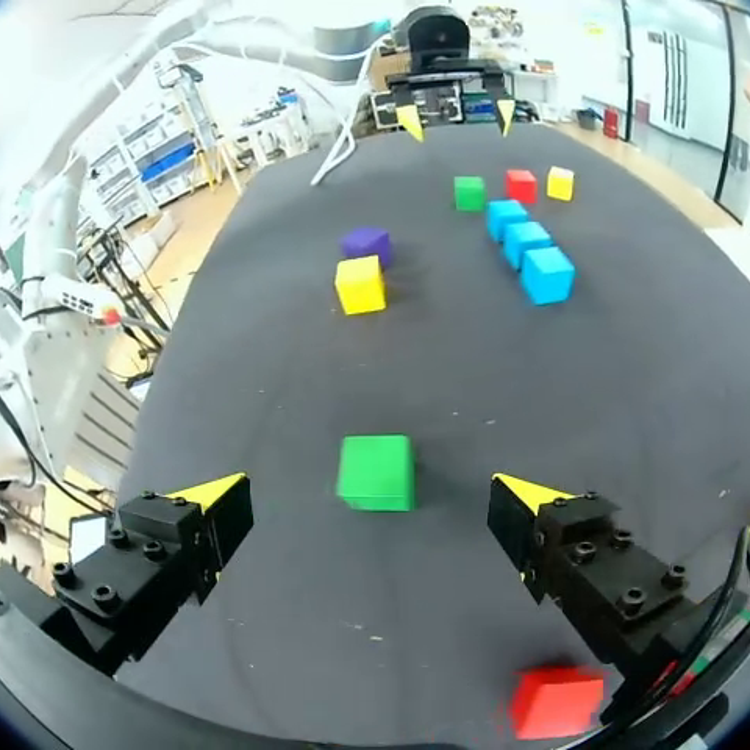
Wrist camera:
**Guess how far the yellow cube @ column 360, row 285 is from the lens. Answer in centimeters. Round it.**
23

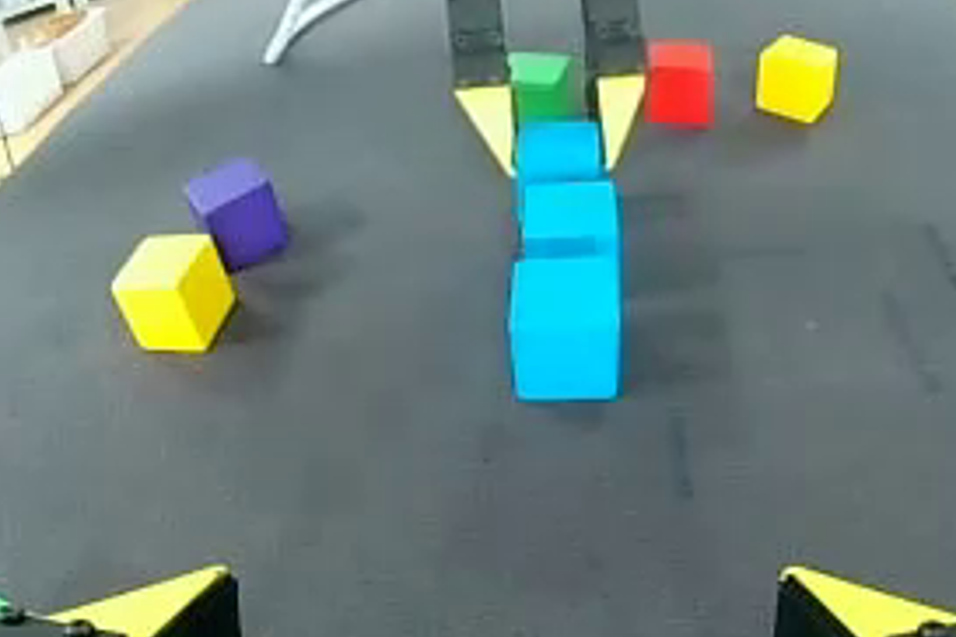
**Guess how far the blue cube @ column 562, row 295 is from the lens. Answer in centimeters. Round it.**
21

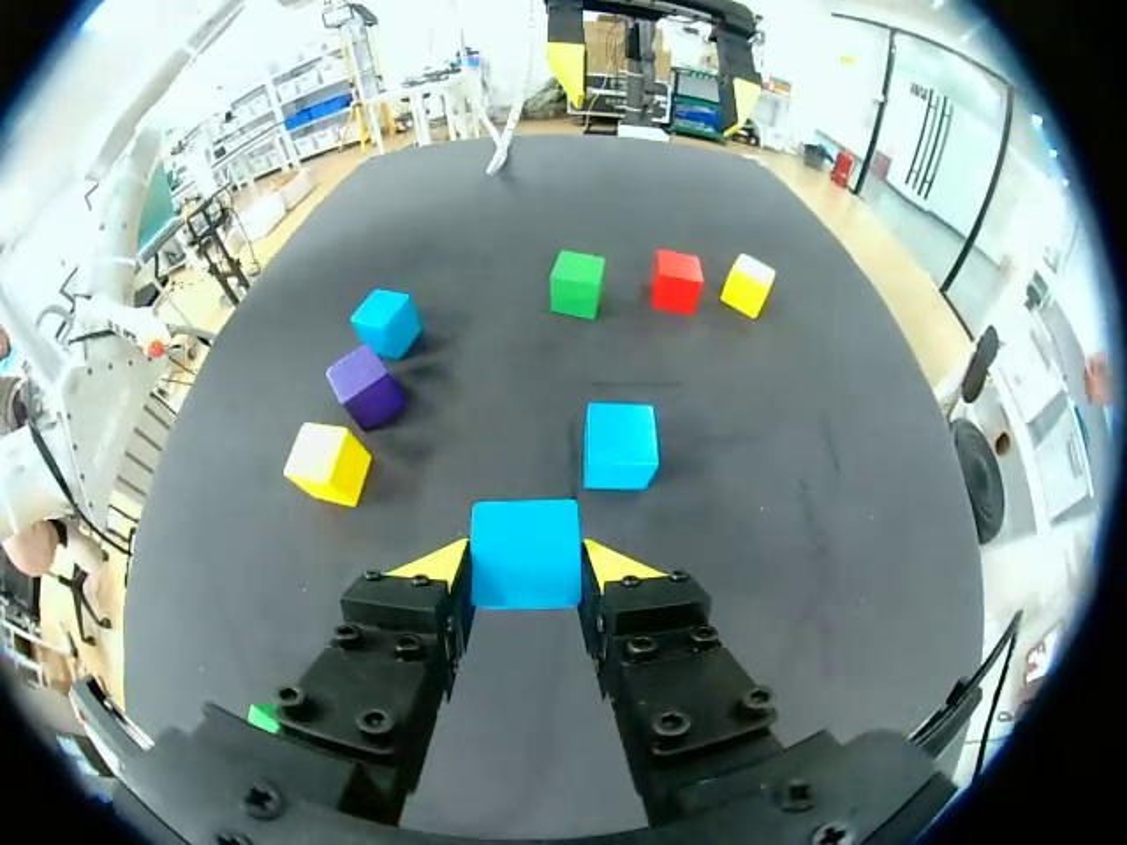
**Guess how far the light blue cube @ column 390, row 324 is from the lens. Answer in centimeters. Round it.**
20

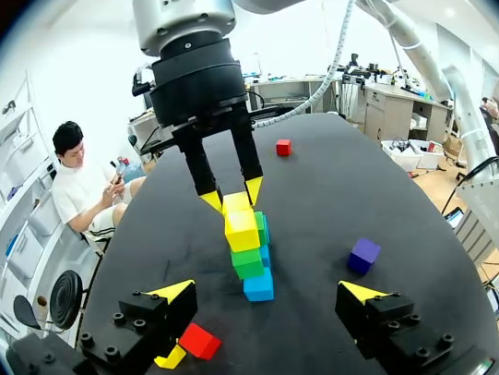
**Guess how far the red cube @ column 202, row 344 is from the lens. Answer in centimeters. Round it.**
16

